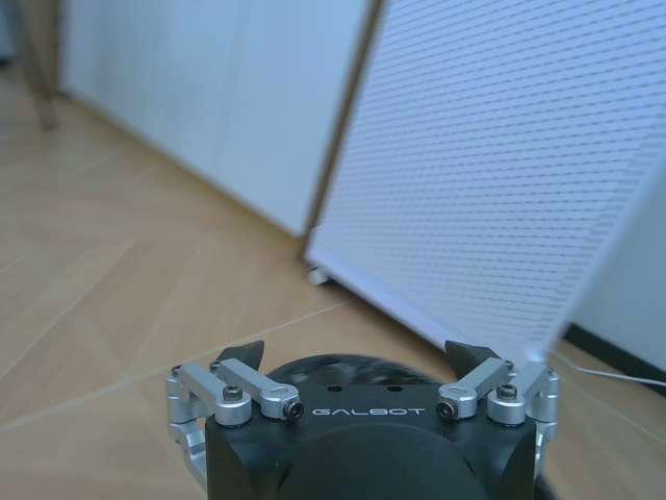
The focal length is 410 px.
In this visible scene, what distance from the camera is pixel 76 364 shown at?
0.541 m

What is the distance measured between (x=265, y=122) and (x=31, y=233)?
56.4 cm

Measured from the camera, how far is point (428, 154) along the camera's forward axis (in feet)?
2.440

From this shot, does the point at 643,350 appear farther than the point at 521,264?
Yes

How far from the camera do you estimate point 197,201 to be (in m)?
1.146

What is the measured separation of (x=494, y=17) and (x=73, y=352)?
80.3cm

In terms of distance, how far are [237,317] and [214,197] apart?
56.4 cm

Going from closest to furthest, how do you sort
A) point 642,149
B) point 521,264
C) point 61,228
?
point 642,149
point 521,264
point 61,228

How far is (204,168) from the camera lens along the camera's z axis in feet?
3.963

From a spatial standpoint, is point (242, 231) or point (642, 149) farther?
point (242, 231)

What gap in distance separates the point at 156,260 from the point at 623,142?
831mm

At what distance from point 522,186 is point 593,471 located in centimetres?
48.1

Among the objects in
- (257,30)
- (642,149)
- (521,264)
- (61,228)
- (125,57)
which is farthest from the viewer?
(125,57)

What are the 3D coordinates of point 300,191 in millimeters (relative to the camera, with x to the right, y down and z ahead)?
(-85, -158, 1006)

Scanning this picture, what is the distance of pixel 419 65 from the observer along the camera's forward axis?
72.8 centimetres

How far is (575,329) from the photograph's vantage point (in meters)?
1.132

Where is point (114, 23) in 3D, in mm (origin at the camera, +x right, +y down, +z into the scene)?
(-719, -759, 1323)

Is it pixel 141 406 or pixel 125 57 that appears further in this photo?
pixel 125 57

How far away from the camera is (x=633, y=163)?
1.857 ft

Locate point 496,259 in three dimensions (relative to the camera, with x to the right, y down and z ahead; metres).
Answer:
(0.277, 0.007, 0.700)

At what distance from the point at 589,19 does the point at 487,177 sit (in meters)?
0.255

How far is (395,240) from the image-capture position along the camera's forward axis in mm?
813

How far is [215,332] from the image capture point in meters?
0.683
